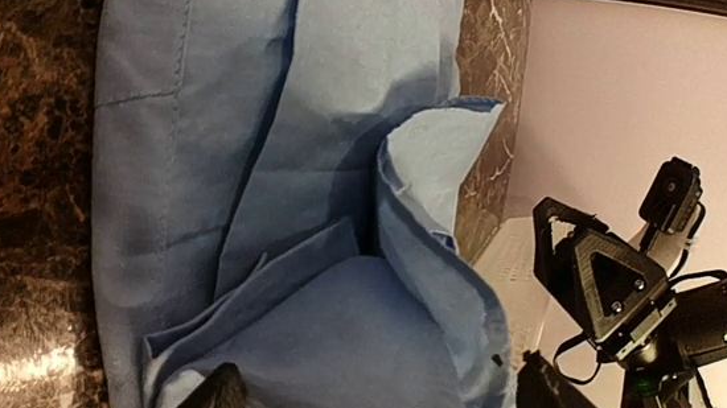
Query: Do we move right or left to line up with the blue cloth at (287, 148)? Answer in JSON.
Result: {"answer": "left"}
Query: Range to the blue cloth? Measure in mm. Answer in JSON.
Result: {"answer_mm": 151}
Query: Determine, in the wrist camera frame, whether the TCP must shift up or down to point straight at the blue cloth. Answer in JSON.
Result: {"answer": "up"}
